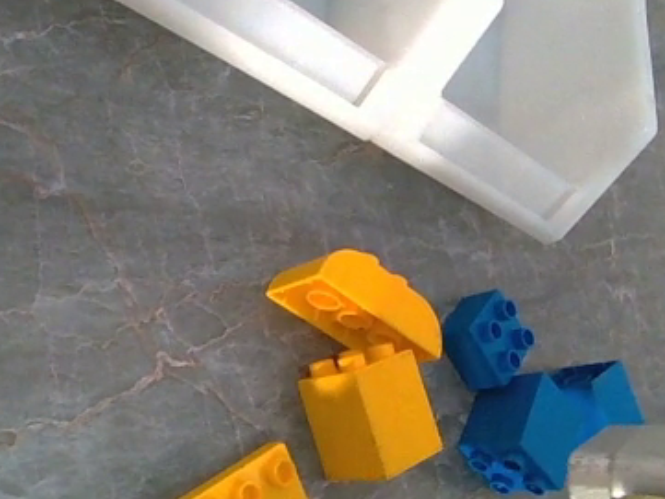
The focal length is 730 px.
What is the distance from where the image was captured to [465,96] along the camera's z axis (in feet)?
1.28

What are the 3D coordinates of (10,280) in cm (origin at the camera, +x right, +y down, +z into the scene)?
(-9.7, 0.9, 20.7)

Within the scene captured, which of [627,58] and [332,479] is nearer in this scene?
[332,479]

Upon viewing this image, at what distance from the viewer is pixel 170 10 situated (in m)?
0.23

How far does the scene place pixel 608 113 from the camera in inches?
13.93

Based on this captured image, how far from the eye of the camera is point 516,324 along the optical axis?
1.114ft

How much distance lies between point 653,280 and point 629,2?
0.19 m

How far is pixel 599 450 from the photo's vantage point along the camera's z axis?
0.567 ft

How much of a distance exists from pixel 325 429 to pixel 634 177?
328mm

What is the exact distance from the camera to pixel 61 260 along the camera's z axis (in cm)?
22.0

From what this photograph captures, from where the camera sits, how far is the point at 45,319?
8.34 inches

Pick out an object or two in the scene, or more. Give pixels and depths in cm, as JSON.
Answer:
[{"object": "yellow cube", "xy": [369, 411], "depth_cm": 24.9}]

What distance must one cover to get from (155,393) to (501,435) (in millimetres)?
153

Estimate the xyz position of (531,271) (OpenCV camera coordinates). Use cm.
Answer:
(10.2, 1.2, 39.5)

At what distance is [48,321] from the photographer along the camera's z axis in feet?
0.70

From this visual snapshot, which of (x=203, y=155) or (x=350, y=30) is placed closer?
(x=203, y=155)

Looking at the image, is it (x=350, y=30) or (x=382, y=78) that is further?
(x=350, y=30)

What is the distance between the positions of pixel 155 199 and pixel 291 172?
67mm
